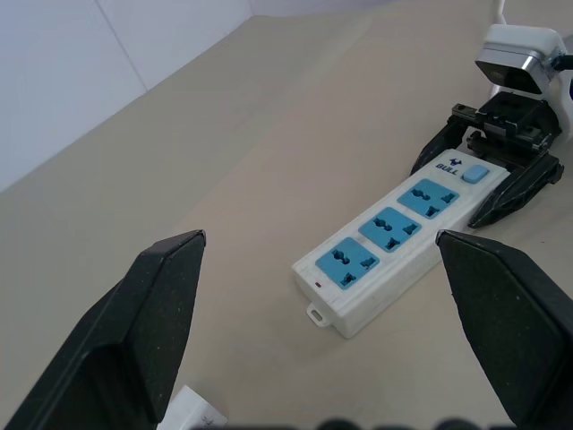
> distance from camera to the surface at (242, 288)?
1. 86 millimeters
2. 287 millimeters
3. 47 millimeters
4. 157 millimeters
2
> What depth would a depth sensor at the camera report for the surface at (496, 107)?
1. 272 millimeters
2. 193 millimeters
3. 97 millimeters
4. 137 millimeters
1
> Which sits in front relative to the camera, the surface at (544, 70) or the surface at (488, 286)?
1. the surface at (544, 70)
2. the surface at (488, 286)
2
> Camera distance of the surface at (432, 177)?
1. 74 millimeters
2. 280 millimeters
3. 144 millimeters
2
> Based on this photo, what's the distance between the surface at (249, 182) and the surface at (432, 177)?
1. 190 millimeters
2. 350 millimeters
3. 104 millimeters
1
> Range to the surface at (167, 267)?
1. 75 millimeters
2. 36 millimeters
3. 156 millimeters
1
> How distant is the surface at (167, 267) from the surface at (242, 288)?
1. 127 millimeters
2. 218 millimeters
2
> Could you estimate how far the surface at (249, 182) is from the camera?
1. 273 millimeters
2. 389 millimeters
2
